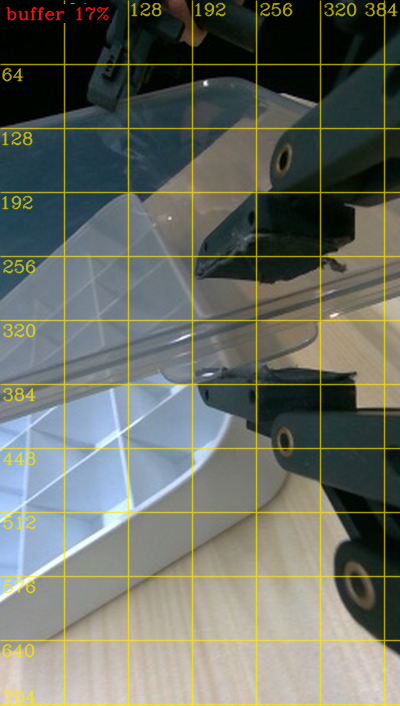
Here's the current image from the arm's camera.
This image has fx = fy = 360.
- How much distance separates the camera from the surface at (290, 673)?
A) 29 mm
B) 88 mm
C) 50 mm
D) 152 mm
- D
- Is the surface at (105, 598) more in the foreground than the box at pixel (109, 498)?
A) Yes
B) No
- A
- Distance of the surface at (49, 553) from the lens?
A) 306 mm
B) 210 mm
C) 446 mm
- B
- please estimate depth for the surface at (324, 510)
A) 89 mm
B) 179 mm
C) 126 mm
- B
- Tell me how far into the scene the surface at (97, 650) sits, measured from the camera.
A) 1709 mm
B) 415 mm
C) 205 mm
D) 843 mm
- C
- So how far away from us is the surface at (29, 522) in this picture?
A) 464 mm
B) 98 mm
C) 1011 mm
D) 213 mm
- D
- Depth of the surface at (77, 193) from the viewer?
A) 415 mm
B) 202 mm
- B
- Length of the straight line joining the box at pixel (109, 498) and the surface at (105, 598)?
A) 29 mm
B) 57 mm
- B
